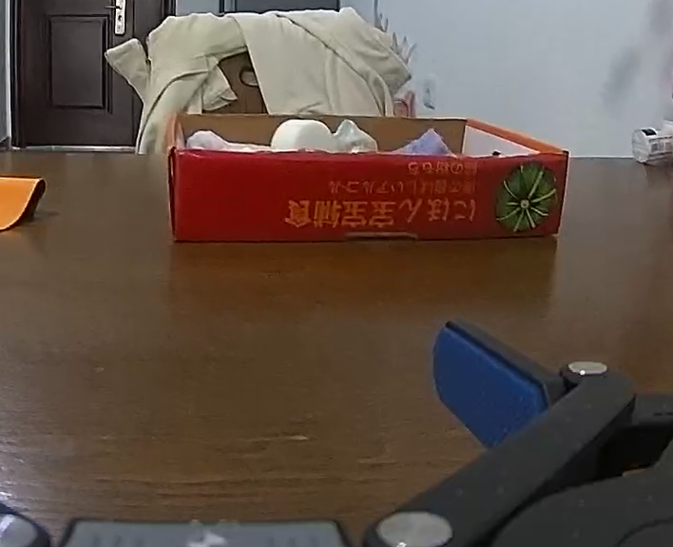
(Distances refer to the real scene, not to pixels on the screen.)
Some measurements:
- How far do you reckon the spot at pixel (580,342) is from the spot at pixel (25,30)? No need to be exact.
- ~490 centimeters
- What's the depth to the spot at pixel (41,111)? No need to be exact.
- ~458 centimeters
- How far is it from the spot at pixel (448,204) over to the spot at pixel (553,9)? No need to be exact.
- ~108 centimeters
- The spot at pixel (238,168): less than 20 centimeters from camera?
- no
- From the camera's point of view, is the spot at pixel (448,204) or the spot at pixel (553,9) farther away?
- the spot at pixel (553,9)
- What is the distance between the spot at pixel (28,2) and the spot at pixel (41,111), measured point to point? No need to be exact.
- ~79 centimeters
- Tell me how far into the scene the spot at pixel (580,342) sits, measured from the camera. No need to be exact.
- ~39 centimeters
